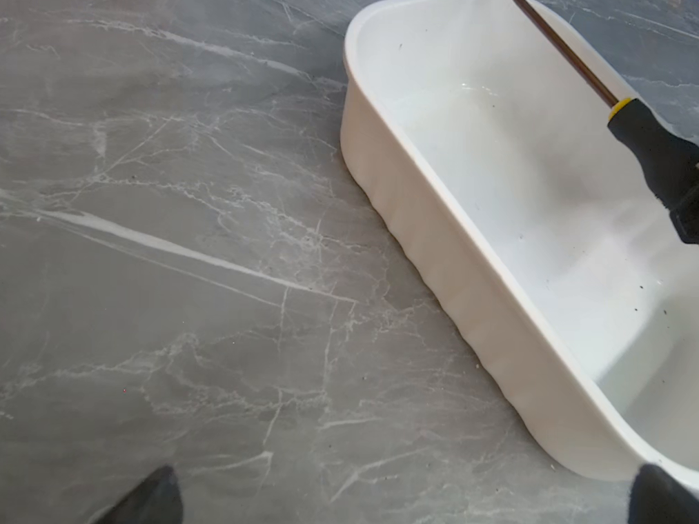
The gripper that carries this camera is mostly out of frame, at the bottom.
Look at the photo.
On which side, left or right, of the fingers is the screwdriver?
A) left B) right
B
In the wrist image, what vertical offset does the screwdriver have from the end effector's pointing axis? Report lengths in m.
0.018 meters up.
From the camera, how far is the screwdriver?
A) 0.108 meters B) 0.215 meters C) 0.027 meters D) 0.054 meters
B
